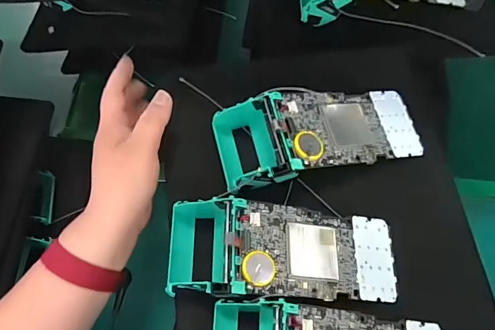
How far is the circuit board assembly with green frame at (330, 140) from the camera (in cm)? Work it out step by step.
Endpoints: (216, 148), (407, 109)
Real size ≈ 16.4 cm
Size in the image = √((407 − 216)² + (148 − 109)²) = 195 px
Focal length ≈ 390 px
Distance from the camera = focal length × real size ÷ size in the image = 390 × 16.4 ÷ 195 = 32.8 cm
